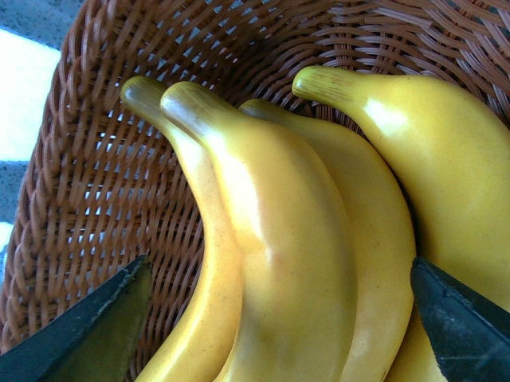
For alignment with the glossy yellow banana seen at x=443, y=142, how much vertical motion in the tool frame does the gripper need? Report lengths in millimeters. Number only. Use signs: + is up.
+32
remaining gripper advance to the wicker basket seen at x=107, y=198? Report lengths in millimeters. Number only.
61
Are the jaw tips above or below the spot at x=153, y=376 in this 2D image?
above
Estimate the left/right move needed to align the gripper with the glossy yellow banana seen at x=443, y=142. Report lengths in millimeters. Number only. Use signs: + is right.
+55
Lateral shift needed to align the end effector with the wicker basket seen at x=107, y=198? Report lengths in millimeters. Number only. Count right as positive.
-83
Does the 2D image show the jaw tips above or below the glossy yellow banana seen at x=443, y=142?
below
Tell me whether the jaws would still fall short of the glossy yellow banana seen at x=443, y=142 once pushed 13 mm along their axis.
yes
